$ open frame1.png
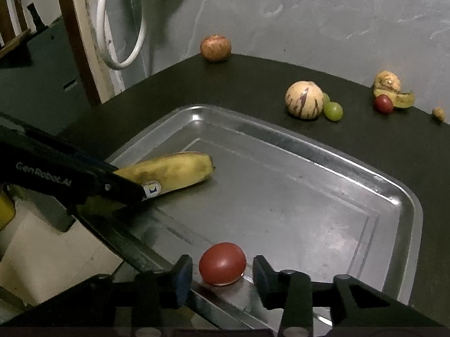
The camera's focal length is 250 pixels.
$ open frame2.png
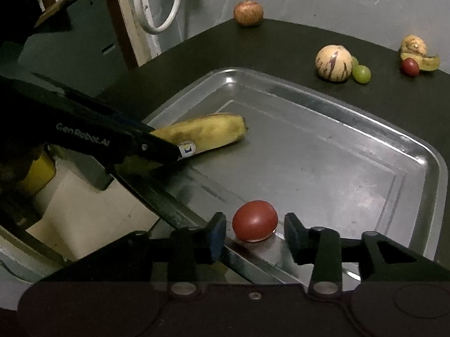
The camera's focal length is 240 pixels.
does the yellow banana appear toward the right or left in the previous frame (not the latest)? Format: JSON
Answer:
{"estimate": "right"}
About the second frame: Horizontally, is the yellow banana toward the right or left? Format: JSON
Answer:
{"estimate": "right"}
